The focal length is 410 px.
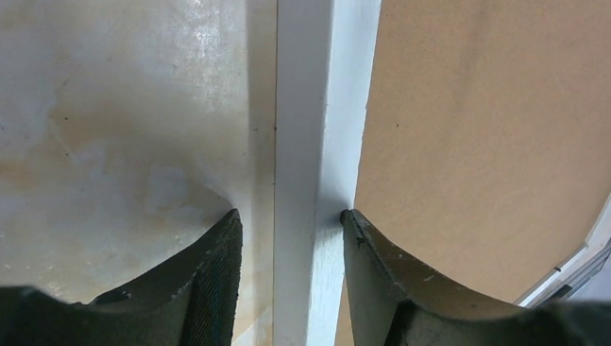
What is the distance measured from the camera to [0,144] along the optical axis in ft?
0.306

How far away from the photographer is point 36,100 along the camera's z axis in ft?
0.308

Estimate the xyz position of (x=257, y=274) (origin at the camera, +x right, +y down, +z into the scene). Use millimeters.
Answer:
(-21, 43, 174)

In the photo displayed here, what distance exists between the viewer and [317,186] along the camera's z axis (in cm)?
14.0

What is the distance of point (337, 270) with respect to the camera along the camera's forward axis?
169mm

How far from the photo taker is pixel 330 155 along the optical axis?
136 millimetres

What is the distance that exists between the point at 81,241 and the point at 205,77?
0.198 ft

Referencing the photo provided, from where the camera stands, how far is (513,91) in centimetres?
21.7

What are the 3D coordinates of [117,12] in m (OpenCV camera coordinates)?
(-0.046, -0.039, 0.096)

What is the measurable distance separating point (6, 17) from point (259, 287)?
134mm

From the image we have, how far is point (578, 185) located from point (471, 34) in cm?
27.2

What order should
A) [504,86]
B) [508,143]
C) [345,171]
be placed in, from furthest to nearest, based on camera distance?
[508,143]
[504,86]
[345,171]

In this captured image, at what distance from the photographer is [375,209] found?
0.187m

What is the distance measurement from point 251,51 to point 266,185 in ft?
0.170

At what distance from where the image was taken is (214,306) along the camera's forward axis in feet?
0.297

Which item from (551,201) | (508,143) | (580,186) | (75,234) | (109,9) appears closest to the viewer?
(109,9)

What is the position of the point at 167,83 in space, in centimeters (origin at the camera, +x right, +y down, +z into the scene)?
(-3.9, -2.5, 11.2)

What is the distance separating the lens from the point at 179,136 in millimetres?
122

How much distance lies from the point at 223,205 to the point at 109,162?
0.044 metres

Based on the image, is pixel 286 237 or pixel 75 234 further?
pixel 286 237

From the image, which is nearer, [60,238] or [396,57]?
[60,238]

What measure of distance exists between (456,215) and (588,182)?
225mm
